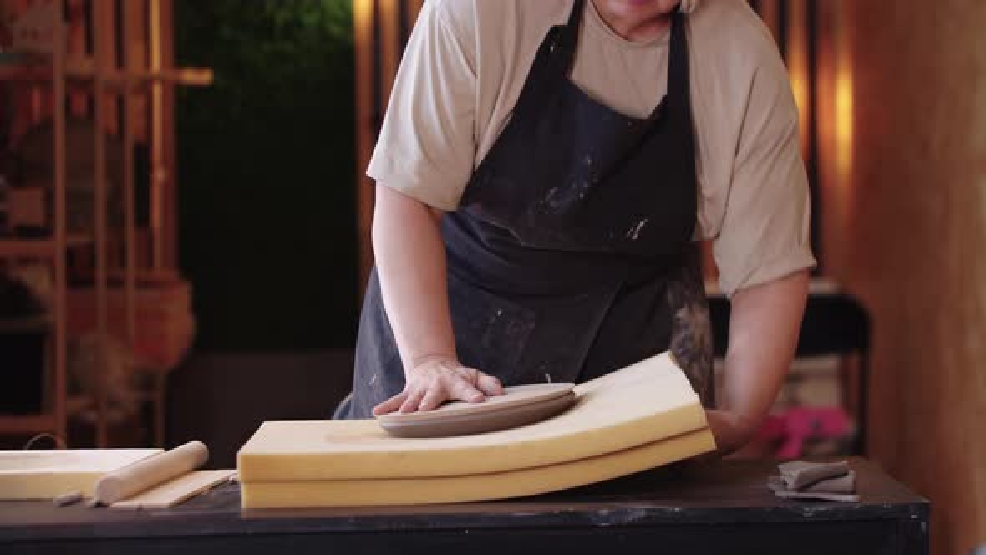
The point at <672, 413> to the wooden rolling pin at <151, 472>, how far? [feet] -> 2.0 ft
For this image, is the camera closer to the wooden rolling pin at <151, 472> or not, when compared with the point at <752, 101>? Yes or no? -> yes
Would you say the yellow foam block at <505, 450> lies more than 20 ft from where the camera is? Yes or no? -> no
